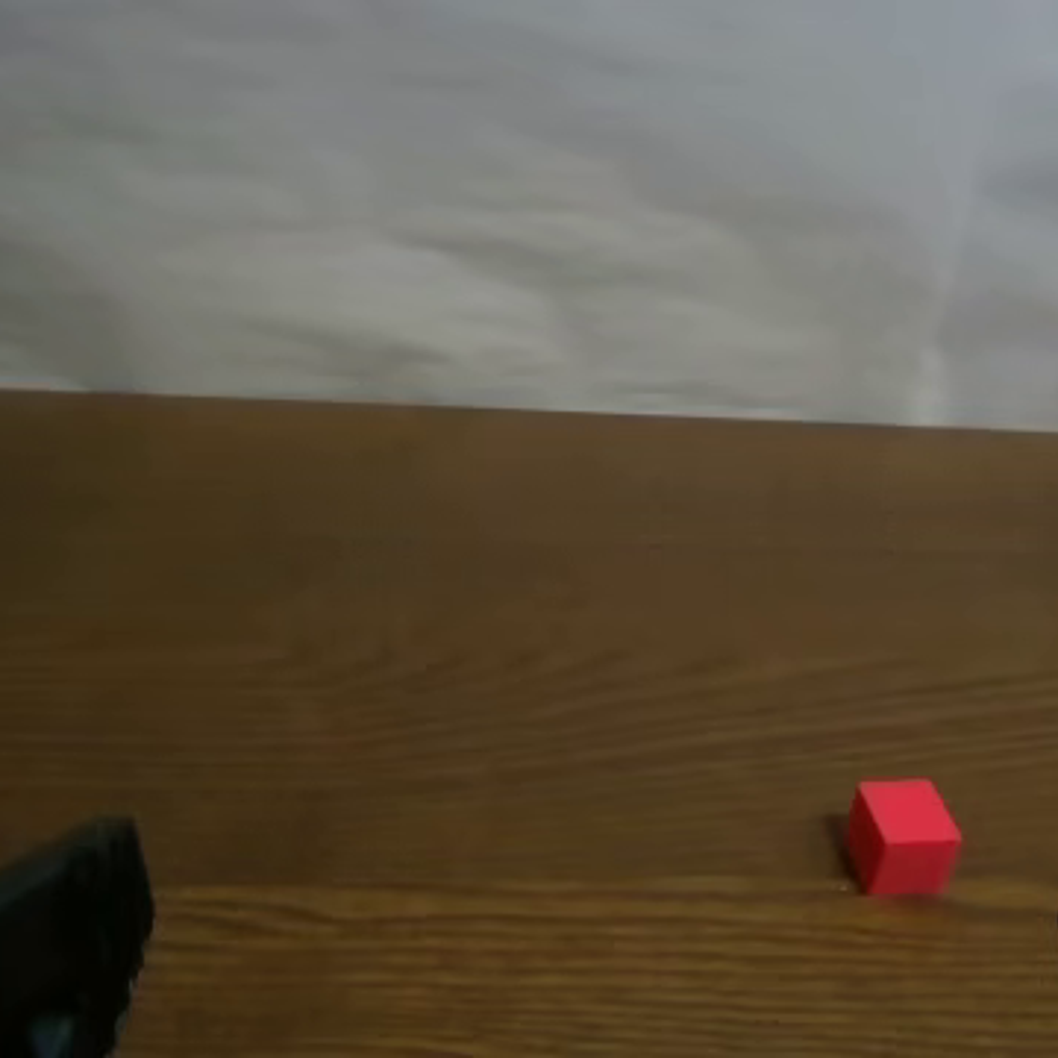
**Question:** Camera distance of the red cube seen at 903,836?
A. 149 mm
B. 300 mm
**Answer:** B

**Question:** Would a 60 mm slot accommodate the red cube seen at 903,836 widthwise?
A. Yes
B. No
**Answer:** A

